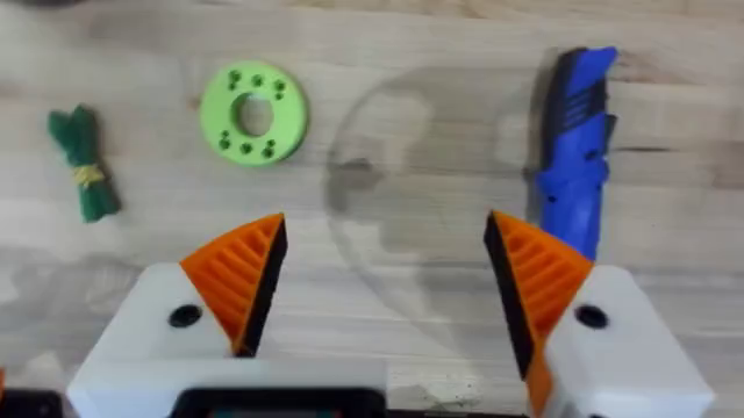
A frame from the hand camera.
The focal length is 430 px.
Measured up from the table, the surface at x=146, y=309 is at 27.9 centimetres.
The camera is 39.0 centimetres above the table.
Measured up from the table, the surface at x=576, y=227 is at 3.9 centimetres.
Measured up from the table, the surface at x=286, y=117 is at 2.1 centimetres.
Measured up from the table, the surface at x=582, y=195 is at 4.0 centimetres.
